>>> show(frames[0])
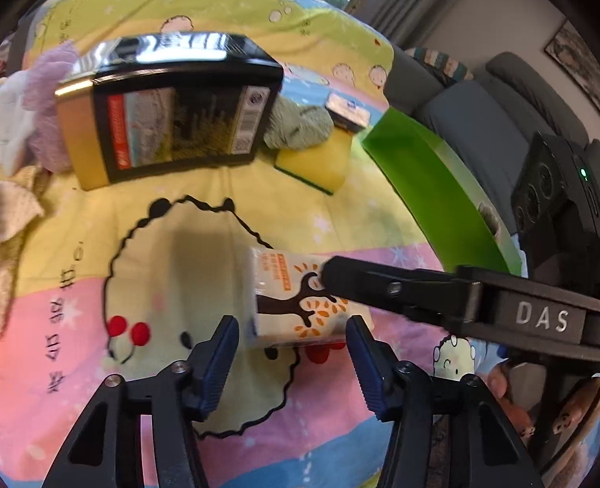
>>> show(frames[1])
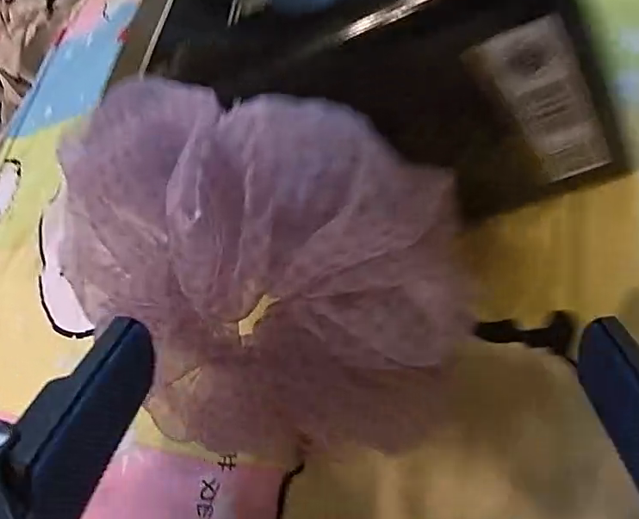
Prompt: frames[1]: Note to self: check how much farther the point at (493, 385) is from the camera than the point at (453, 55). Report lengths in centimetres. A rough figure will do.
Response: 5 centimeters.

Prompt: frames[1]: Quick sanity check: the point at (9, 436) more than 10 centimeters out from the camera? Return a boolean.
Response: False

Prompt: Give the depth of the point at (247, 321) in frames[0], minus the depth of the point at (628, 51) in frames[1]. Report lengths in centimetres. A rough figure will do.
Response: -3 centimeters.

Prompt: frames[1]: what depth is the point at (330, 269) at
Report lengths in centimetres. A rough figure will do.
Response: 11 centimeters.

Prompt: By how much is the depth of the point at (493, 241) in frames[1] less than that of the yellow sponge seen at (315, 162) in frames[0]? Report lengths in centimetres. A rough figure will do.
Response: 5 centimeters.

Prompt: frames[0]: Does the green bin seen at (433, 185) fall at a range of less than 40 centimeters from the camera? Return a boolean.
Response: True

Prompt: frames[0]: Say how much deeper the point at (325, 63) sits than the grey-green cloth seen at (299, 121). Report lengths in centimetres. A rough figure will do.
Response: 31 centimeters.

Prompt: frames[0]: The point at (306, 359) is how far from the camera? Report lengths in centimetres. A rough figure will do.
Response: 13 centimeters.

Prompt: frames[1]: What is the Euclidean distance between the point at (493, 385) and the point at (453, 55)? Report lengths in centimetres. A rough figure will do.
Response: 9 centimeters.

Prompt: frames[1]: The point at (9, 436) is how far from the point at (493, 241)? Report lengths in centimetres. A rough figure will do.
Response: 14 centimeters.

